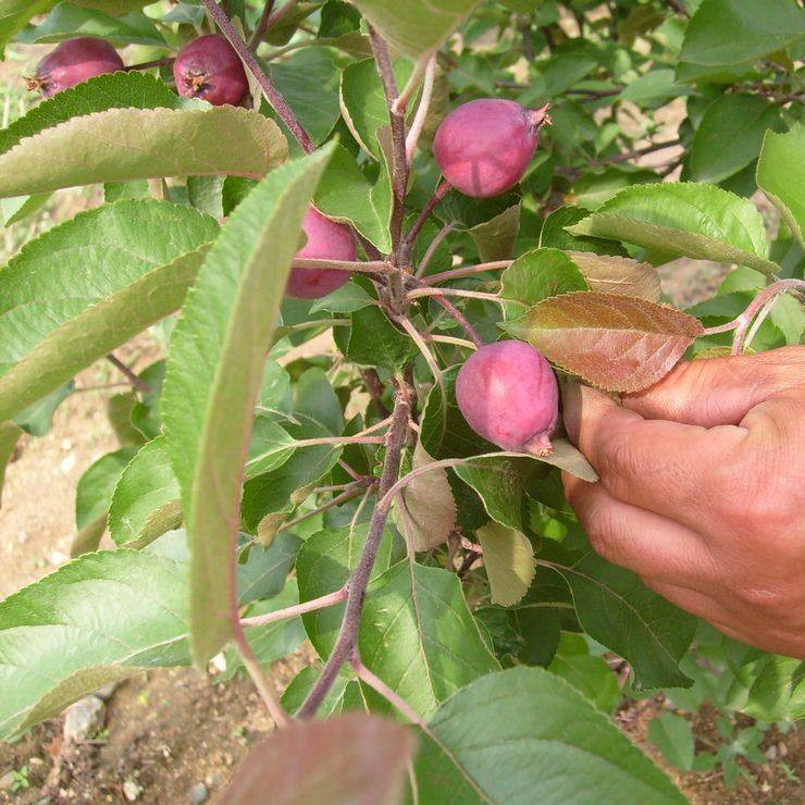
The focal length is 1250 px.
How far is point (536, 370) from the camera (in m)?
0.348
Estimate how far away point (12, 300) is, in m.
0.317
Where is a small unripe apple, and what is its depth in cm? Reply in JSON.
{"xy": [510, 396], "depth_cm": 34.3}
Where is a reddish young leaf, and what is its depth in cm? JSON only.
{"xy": [608, 337], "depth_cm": 35.8}
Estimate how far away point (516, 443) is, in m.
0.351
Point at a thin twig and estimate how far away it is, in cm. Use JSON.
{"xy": [366, 558], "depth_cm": 34.8}
